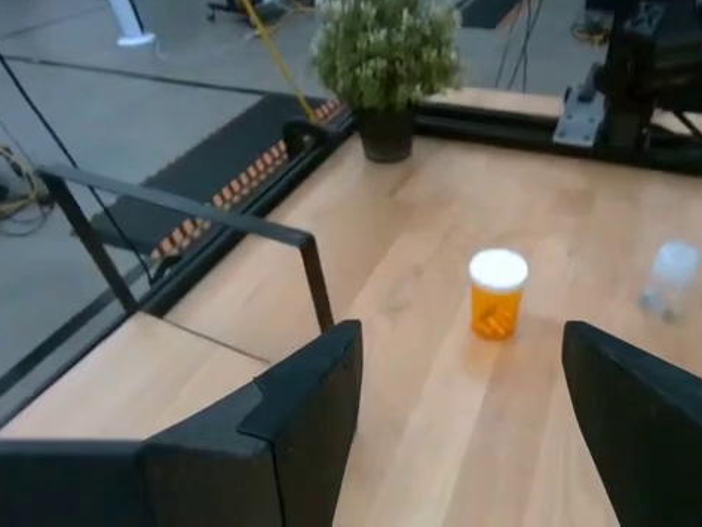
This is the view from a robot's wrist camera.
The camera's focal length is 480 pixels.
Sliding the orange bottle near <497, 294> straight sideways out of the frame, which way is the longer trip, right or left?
left
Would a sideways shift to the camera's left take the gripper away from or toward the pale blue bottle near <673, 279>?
away from
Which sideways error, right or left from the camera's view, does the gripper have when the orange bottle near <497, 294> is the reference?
left
